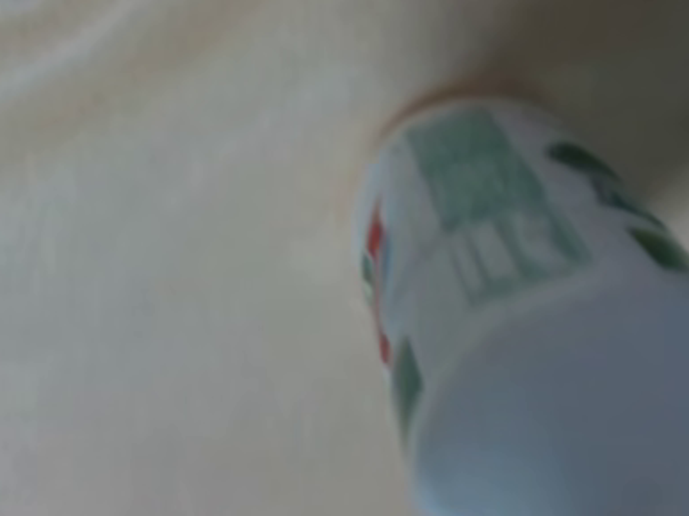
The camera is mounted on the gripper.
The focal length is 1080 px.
camera to the spot at (527, 305) distance pls
0.132 m

what is distance between the spot at (259, 404) and the spot at (278, 178)
0.051 m

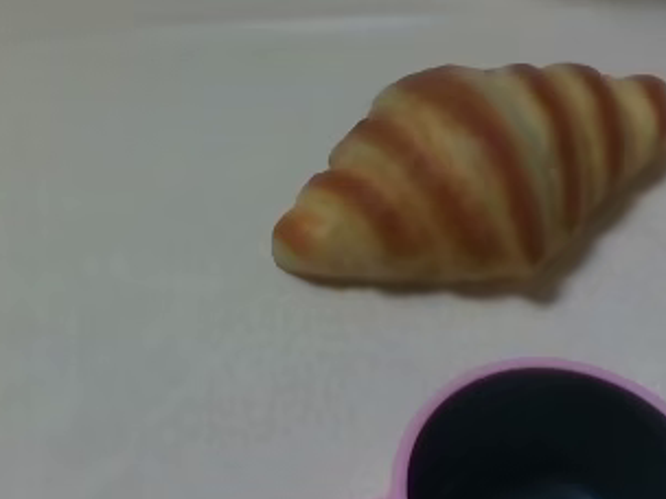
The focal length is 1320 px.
camera to the spot at (329, 143) distance pls
0.468 m

what is distance between the spot at (123, 18) and the spot at (329, 143)
0.097 m

